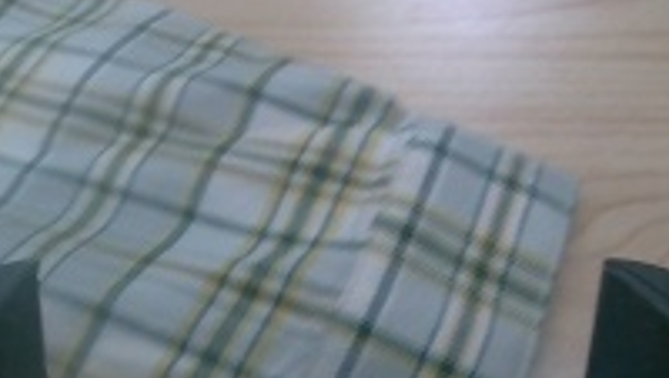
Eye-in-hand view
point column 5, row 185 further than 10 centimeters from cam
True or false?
true
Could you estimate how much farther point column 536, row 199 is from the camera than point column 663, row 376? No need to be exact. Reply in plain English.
That's about 8 centimeters.
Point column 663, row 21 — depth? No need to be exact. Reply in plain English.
Roughly 20 centimeters.
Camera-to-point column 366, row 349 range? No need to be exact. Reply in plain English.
I'd say 14 centimeters.
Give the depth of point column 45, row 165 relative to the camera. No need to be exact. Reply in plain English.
17 centimeters, roughly.
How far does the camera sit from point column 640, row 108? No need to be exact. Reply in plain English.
Depth: 18 centimeters.
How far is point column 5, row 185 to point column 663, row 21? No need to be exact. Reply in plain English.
Approximately 17 centimeters.
